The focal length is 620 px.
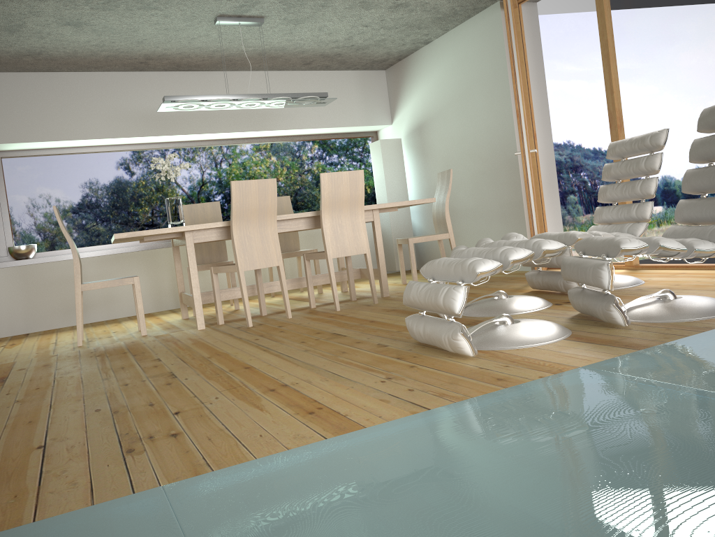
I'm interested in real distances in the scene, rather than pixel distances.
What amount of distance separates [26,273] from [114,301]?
0.83m

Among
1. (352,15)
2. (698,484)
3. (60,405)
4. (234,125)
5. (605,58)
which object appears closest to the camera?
(698,484)

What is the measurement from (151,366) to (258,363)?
0.69 m

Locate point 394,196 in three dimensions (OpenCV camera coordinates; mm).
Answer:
(418, -612, 7055)

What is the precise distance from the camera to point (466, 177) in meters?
6.33

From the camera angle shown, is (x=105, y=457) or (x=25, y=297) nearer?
(x=105, y=457)

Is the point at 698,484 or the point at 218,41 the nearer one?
the point at 698,484

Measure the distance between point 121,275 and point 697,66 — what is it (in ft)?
17.3

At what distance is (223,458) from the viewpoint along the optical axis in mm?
1710

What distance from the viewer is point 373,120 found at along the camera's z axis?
7.44 meters

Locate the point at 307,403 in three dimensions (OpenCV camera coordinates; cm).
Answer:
(-17, 54, 216)

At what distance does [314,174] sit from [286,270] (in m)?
1.34

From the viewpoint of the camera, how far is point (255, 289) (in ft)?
16.8

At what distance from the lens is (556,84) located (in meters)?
19.3

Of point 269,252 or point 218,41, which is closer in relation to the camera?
point 269,252

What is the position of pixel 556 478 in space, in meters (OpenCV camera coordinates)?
(0.42, 0.49, 1.32)

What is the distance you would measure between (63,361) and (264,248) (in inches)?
58.5

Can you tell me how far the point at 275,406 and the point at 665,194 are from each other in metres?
3.54

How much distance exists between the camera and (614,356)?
2258 mm

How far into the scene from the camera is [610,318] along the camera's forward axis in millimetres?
2719

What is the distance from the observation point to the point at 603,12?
15.5 ft

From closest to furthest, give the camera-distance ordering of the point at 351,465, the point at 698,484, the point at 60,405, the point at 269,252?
1. the point at 698,484
2. the point at 351,465
3. the point at 60,405
4. the point at 269,252

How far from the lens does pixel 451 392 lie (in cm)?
207
